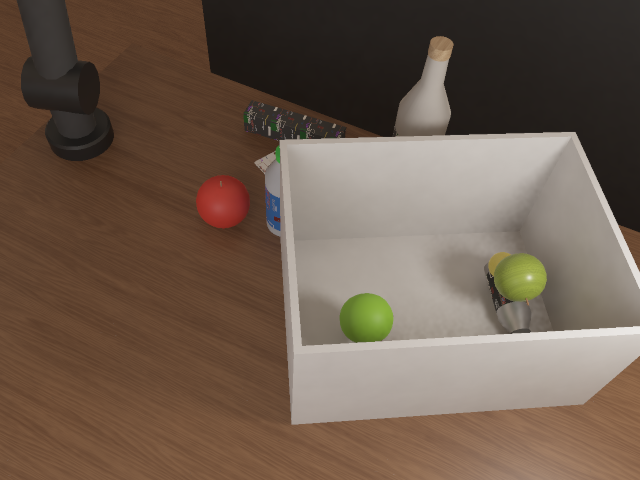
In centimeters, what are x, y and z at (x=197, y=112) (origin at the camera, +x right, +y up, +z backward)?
(-22.6, 23.6, -111.3)

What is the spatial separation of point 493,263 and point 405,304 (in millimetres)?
141

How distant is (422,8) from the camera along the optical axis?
1.175 metres

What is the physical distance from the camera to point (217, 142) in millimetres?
1072

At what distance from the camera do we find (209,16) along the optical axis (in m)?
1.439

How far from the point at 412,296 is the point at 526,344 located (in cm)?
28.0

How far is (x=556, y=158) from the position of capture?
84.4 centimetres

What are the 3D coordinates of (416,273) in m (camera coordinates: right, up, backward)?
(0.149, -0.052, -0.930)

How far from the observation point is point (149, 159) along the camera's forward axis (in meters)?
1.041

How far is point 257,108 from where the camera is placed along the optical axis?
1.064 m

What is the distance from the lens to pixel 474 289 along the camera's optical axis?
918mm

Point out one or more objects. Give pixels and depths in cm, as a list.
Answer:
- box [287,124]: 104.5 cm

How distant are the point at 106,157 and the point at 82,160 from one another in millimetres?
39

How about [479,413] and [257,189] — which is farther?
[257,189]

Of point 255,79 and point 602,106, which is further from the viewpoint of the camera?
point 255,79

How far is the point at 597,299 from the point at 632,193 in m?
0.628

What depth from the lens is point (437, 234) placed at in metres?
0.974

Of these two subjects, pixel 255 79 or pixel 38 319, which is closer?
pixel 38 319
